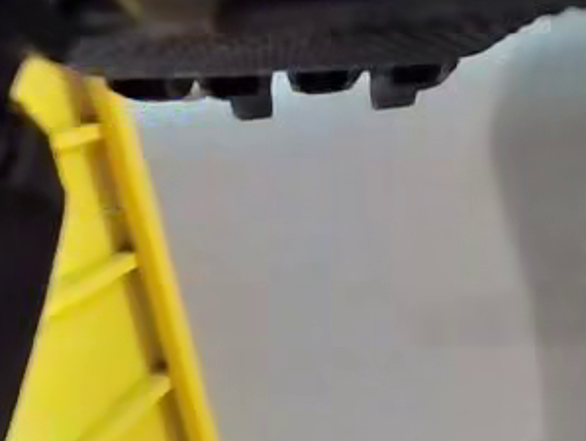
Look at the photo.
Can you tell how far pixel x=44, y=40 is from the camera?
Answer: 5.7 cm
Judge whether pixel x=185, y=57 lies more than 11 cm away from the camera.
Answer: Nope
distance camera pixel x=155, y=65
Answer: 7.1 cm
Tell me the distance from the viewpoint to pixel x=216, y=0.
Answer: 6.2 cm
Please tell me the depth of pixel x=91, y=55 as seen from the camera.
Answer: 6.2 cm
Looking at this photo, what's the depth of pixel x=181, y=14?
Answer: 6.2 cm
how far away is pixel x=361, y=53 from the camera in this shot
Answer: 7.7 cm
